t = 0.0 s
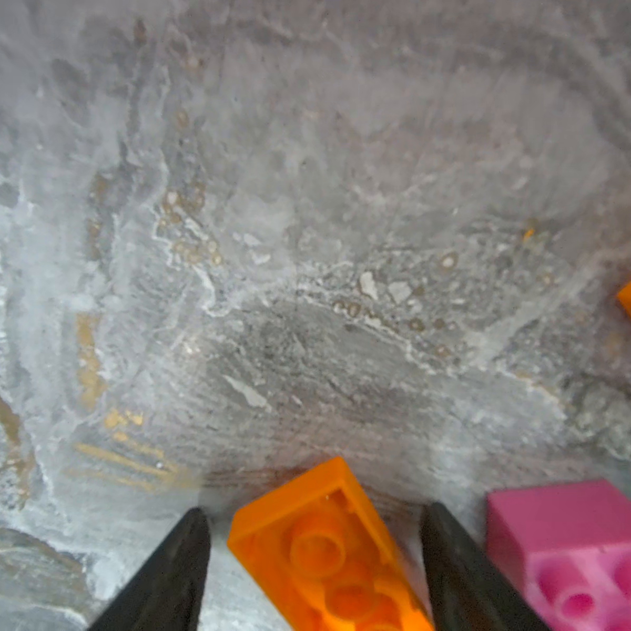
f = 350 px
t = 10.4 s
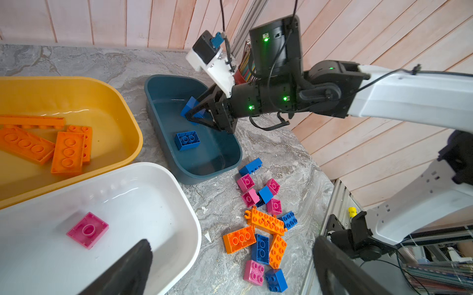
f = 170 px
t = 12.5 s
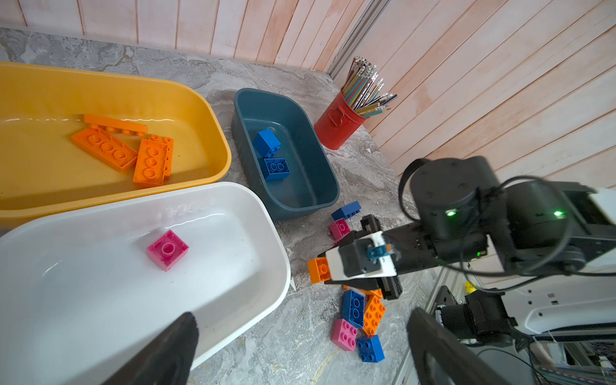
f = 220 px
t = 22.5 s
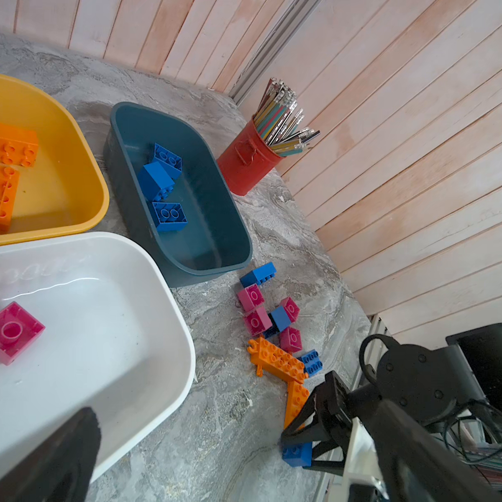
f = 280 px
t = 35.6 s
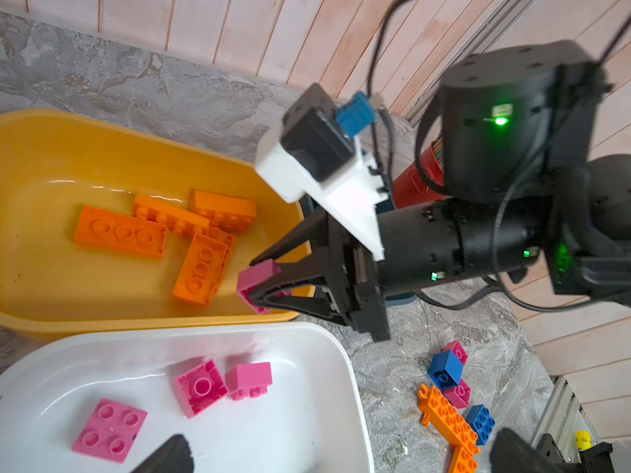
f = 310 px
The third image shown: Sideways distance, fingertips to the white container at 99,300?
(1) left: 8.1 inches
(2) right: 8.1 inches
1
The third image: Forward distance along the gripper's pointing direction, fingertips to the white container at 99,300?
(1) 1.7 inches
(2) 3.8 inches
2
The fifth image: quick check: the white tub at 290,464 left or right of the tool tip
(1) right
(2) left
2
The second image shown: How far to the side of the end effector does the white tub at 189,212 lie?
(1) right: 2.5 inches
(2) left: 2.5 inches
2
